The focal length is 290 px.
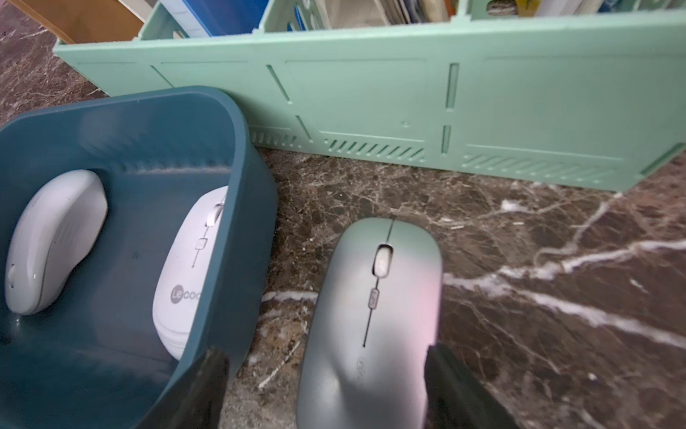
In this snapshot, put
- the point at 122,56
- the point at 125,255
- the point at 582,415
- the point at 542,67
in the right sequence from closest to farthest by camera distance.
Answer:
the point at 542,67 → the point at 582,415 → the point at 122,56 → the point at 125,255

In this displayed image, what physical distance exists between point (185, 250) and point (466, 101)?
161 millimetres

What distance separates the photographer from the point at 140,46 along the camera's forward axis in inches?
5.63

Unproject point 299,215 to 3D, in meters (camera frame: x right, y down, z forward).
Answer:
(-0.029, 0.000, 0.191)

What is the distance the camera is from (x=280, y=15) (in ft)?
0.433

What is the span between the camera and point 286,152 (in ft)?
0.687

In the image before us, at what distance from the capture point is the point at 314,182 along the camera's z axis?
196 mm

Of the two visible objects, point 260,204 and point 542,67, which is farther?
point 260,204

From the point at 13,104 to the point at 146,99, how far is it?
1.225 feet

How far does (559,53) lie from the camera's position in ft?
0.310

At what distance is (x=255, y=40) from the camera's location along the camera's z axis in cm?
12.0

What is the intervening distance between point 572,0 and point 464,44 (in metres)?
0.089

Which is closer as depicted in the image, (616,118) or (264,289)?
(616,118)

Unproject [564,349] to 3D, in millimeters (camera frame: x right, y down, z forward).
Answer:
(96, 54, 139)

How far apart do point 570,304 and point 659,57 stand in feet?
0.319

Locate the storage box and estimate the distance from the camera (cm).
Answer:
[42, 377], 16.5 cm

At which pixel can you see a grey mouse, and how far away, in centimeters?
(373, 319), 13.6 centimeters

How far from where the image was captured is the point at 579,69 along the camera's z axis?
0.321 ft

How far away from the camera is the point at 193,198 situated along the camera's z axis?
0.214 meters
